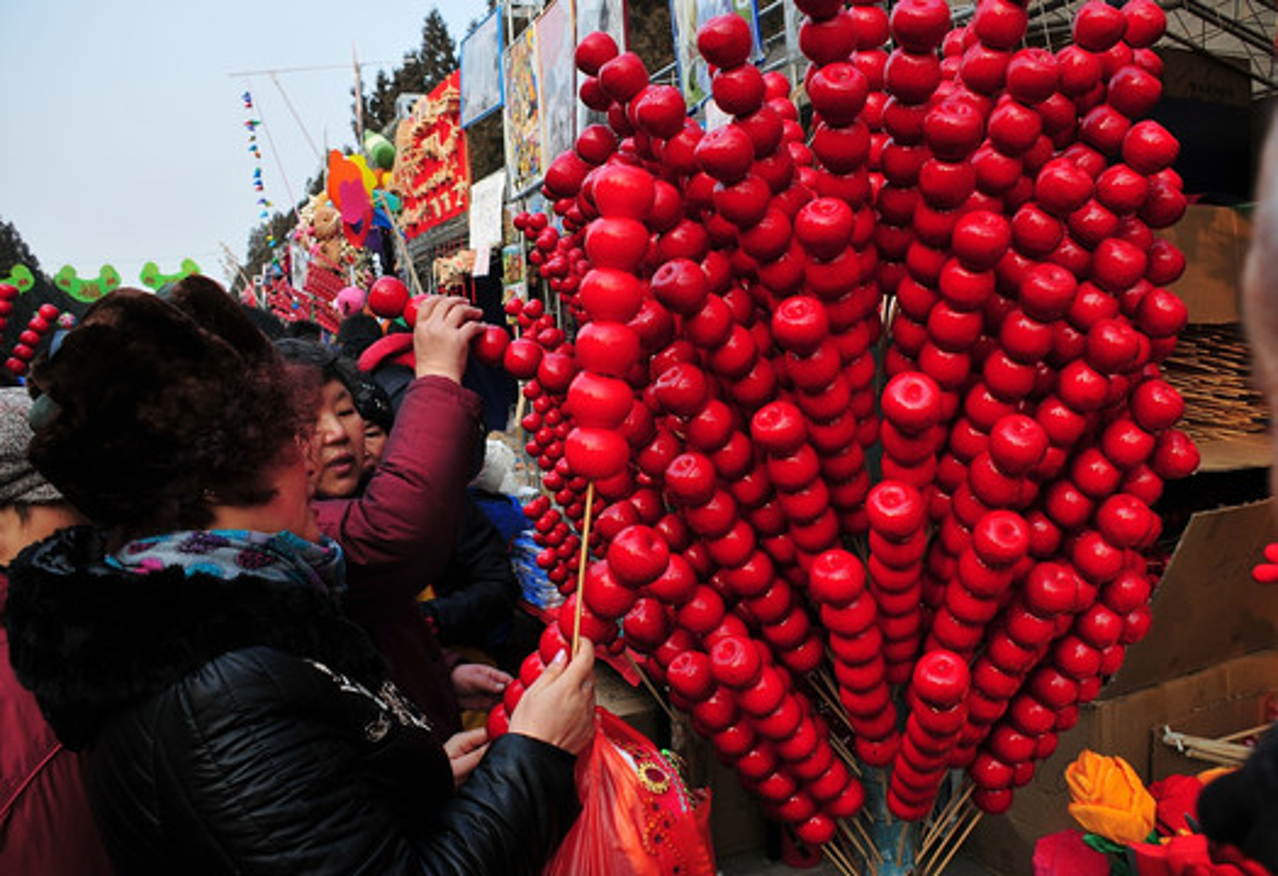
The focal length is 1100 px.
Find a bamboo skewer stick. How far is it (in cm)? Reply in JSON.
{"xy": [583, 573], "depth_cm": 75.8}
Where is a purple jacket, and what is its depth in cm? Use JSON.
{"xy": [410, 536], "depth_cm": 104.9}
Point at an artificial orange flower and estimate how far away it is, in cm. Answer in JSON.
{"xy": [1111, 799], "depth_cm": 93.9}
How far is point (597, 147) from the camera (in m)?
0.796
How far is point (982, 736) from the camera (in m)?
0.798
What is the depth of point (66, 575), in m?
0.765
